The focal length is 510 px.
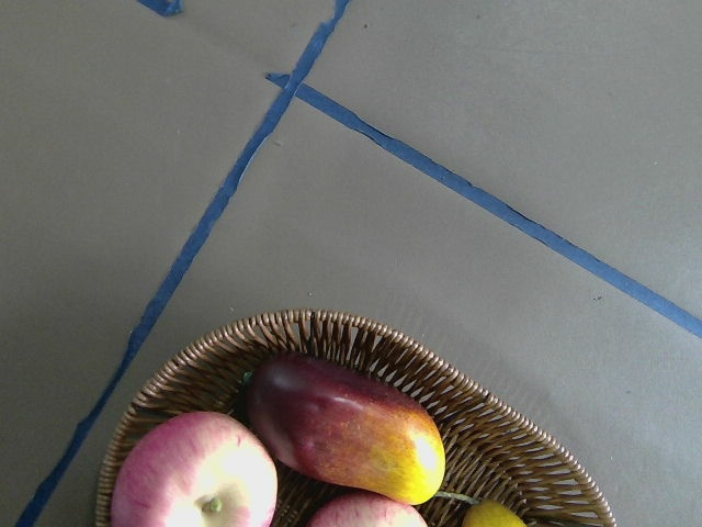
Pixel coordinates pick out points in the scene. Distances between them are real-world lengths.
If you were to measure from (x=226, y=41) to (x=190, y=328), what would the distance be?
0.188 metres

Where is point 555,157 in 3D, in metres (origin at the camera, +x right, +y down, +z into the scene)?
(0.134, -0.069, 0.334)

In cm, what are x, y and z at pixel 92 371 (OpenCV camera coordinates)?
(-16.8, 7.1, 32.7)

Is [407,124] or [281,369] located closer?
[281,369]

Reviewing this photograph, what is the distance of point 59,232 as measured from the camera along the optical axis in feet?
1.075

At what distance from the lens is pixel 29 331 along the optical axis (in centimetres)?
32.7

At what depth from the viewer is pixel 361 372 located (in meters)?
0.302

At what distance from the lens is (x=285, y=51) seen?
0.331 meters

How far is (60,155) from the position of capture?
32.8 cm

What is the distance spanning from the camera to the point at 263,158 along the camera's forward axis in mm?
330

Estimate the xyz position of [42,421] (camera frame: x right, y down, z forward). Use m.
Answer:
(-0.200, 0.103, 0.326)

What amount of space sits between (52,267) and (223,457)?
0.584 ft

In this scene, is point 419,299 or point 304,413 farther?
point 419,299

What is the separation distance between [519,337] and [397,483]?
126mm

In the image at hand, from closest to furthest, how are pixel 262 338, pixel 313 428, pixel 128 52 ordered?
pixel 313 428, pixel 262 338, pixel 128 52

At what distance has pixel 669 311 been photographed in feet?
1.097

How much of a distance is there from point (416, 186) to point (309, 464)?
0.181 meters

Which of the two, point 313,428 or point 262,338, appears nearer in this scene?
point 313,428

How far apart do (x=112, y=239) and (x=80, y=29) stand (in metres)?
0.139

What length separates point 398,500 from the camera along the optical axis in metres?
0.277

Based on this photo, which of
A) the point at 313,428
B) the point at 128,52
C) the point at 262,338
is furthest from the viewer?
the point at 128,52

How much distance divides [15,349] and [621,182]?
16.12 inches

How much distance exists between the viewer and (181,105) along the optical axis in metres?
0.330
